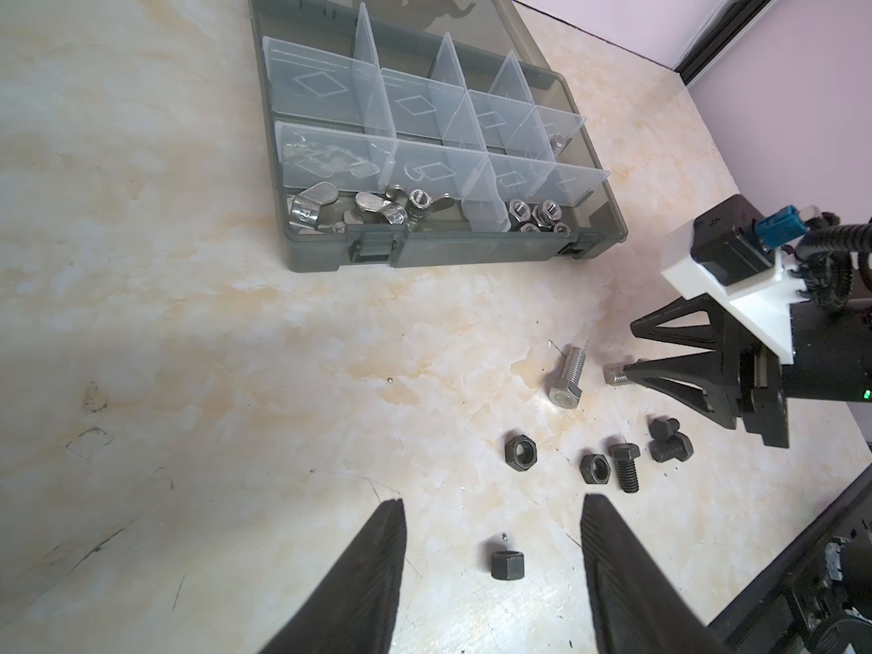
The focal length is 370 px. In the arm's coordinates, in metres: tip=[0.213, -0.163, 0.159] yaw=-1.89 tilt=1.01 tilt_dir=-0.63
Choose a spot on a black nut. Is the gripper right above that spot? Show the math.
Black nut: pixel (507, 557)
Spot straight below the gripper: (373, 518)
Offset right in the picture ≈ 0.079 m
Offset up in the picture ≈ -0.020 m
Picture right, in the arm's axes = (cos(yaw), sin(yaw)) = (cos(-1.89), sin(-1.89)) = (-0.314, -0.949)
Picture up, in the arm's axes = (-sin(yaw), cos(yaw)) = (0.949, -0.314)
Move = offset right × picture right + offset up × picture up = 0.079 × (-0.314, -0.949) + (-0.020) × (0.949, -0.314) = (-0.044, -0.069) m
New position = tip + move = (0.213, -0.163) + (-0.044, -0.069) = (0.169, -0.232) m
Length of the move = √((-0.044)² + (-0.069)²) = 0.082 m
Lined up (within 0.02 m)? 0.082 ≥ 0.02, so no
